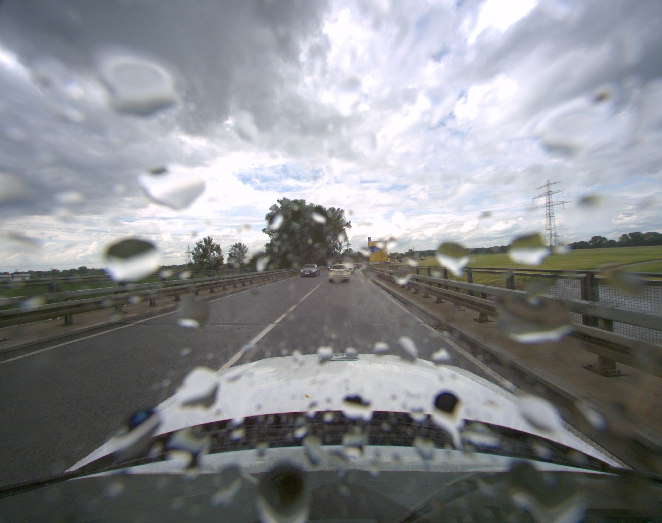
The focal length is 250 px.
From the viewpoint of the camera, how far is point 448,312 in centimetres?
681

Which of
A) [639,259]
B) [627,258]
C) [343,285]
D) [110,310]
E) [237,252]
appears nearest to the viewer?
[110,310]

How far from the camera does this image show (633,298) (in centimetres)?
362

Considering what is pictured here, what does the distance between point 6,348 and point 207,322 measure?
3346 mm

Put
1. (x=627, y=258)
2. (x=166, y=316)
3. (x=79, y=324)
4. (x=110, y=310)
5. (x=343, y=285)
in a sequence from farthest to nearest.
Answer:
(x=627, y=258)
(x=343, y=285)
(x=110, y=310)
(x=166, y=316)
(x=79, y=324)

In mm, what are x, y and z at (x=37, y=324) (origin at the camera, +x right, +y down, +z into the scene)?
(-7647, 1625, 6363)

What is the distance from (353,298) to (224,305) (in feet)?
16.7

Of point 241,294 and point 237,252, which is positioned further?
point 237,252

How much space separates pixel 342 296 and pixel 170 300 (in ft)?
24.0

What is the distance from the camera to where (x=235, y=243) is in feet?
202

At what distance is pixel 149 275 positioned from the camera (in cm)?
1017

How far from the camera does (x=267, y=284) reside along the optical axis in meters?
18.5

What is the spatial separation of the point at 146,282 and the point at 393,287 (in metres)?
11.7

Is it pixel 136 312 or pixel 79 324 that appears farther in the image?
pixel 136 312

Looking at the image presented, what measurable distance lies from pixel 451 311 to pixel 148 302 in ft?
36.0

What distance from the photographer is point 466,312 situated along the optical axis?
6697 millimetres

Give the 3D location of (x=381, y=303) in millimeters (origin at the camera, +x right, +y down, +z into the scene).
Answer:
(1711, 1613, 9235)

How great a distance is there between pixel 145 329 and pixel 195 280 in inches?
226

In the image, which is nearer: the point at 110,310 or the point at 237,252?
the point at 110,310

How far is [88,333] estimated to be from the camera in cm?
570

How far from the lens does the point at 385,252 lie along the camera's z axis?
5406cm

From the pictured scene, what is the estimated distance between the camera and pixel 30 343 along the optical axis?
480 centimetres

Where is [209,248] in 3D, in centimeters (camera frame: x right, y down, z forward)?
(-2485, -230, 4865)
